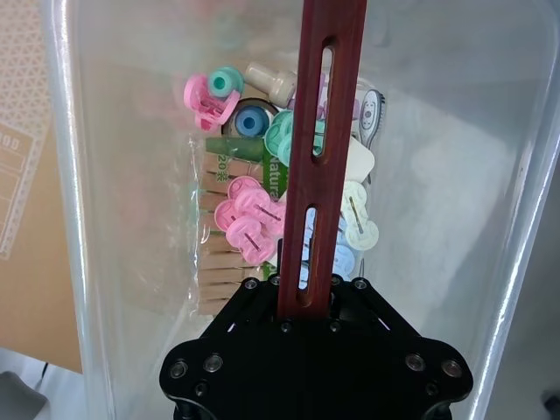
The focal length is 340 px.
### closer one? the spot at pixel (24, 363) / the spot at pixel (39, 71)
the spot at pixel (39, 71)

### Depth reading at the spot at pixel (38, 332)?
47.5 cm

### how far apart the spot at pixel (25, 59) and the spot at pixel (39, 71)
1.8 cm

